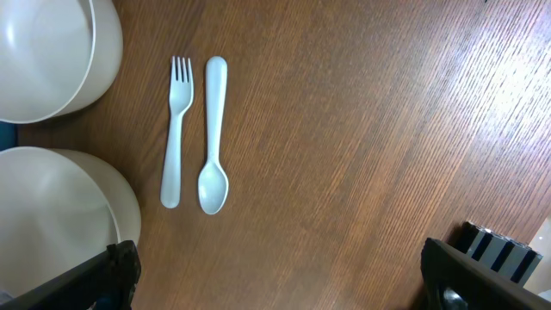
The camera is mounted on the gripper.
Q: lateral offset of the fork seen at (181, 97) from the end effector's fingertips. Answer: 9.7 centimeters left.
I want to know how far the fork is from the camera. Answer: 28.9 centimeters.
